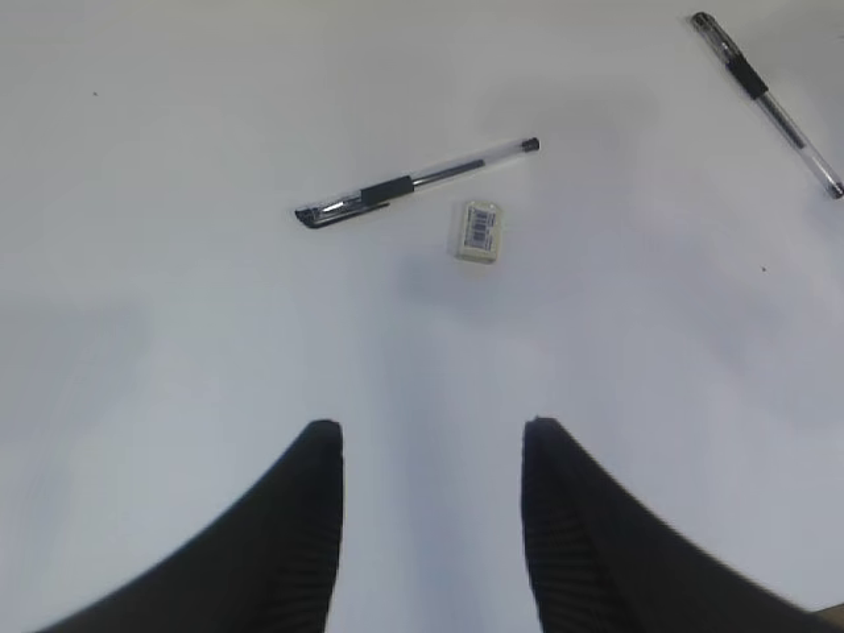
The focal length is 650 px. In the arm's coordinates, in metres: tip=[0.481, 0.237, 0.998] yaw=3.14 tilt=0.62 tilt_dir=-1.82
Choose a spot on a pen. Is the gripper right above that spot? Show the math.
Pen: at (416, 182)
Going straight down, the gripper lands at: (354, 453)
Gap right in the image ≈ 0.031 m
Gap up in the image ≈ 0.152 m
Image right, in the arm's axes = (cos(yaw), sin(yaw)) = (cos(3.14), sin(3.14)) = (-1.000, 0.002)
Image up, in the arm's axes = (-sin(yaw), cos(yaw)) = (-0.002, -1.000)
Move = gap right × image right + gap up × image up = 0.031 × (-1.000, 0.002) + 0.152 × (-0.002, -1.000) = (-0.031, -0.152) m
New position = tip + move = (0.481, 0.237) + (-0.031, -0.152) = (0.450, 0.085) m
Distance to move = √((-0.031)² + (-0.152)²) = 0.155 m
Lined up (within 0.02 m)? 0.155 ≥ 0.02, so no
